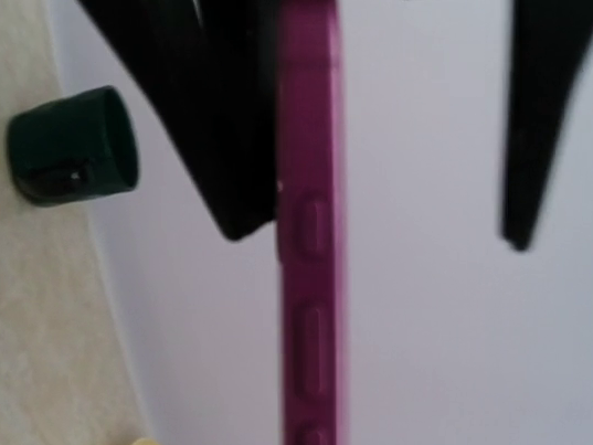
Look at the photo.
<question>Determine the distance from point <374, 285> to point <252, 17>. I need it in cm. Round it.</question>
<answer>53 centimeters</answer>
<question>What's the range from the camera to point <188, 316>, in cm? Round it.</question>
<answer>62 centimeters</answer>
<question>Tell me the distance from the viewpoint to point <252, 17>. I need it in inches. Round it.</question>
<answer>5 inches</answer>
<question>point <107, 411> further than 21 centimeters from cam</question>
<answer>yes</answer>
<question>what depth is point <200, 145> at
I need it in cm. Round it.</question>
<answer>10 centimeters</answer>
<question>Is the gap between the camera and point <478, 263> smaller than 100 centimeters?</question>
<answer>yes</answer>
